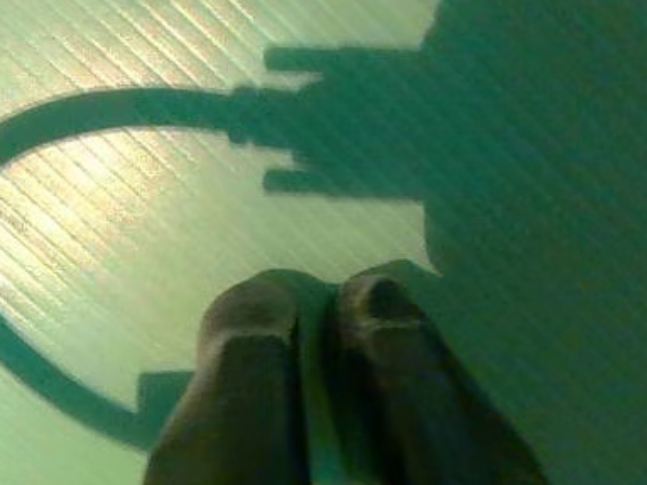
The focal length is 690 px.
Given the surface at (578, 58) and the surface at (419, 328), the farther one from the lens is the surface at (578, 58).
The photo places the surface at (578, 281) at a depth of 0.11 m.
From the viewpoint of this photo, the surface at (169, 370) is 0.11 m away.
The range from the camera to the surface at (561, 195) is 0.11 m.
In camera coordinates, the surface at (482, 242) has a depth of 0.11 m.
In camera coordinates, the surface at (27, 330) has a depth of 0.11 m.
